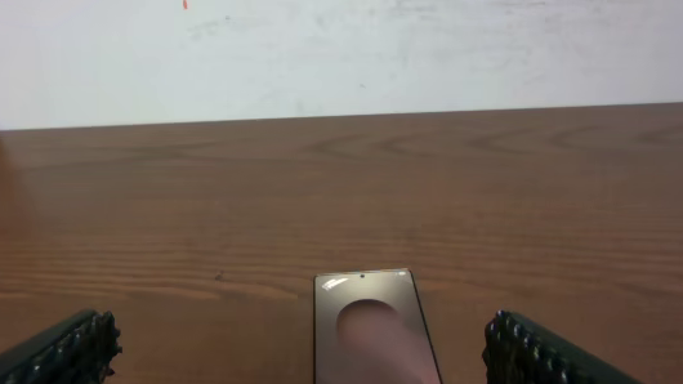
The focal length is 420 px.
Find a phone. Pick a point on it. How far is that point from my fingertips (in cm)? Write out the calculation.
Where the fingertips would meet: at (296, 334), depth ≈ 9.5 cm
Phone: at (376, 365), depth ≈ 26.7 cm
Forward = object depth − fingertip depth = 26.7 − 9.5 = 17.2 cm
Right of the fingertips ≈ 5.0 cm
Down from the fingertips ≈ 8.1 cm
Distance = √(forward² + right² + down²) = √(17.2² + 5.0² + 8.1²) = 19.7 cm
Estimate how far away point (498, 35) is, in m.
0.545
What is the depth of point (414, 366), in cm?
26.4
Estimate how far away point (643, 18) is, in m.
0.527
